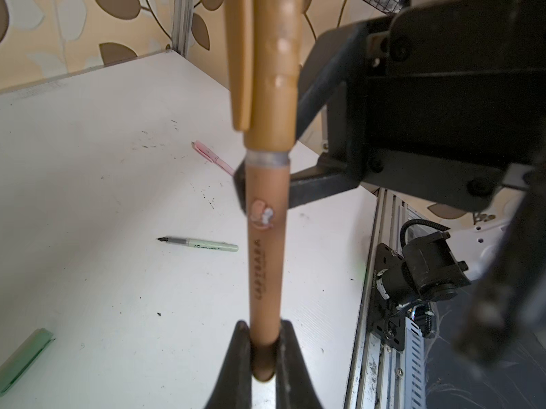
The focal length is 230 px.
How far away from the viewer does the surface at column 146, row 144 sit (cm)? Approximately 42.6 centimetres.
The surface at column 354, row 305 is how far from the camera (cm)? Approximately 41.8 centimetres.
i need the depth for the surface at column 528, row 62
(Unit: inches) Approximately 2.8 inches.
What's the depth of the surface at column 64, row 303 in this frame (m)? Approximately 0.256 metres.
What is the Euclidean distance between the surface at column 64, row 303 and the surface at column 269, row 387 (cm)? Approximately 26.6 centimetres.
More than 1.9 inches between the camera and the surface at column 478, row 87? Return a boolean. True
